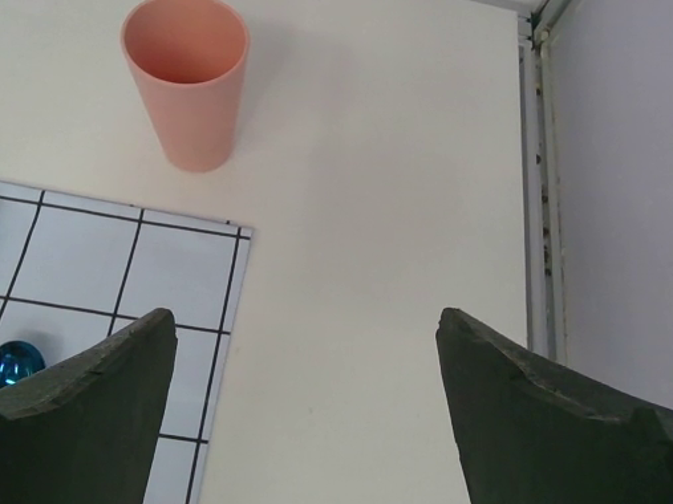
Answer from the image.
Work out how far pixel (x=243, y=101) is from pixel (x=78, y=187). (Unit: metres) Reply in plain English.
0.172 meters or so.
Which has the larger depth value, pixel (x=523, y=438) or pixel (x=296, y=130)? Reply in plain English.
Pixel (x=296, y=130), by depth.
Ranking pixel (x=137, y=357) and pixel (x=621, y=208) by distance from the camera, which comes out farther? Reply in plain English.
Farther: pixel (x=621, y=208)
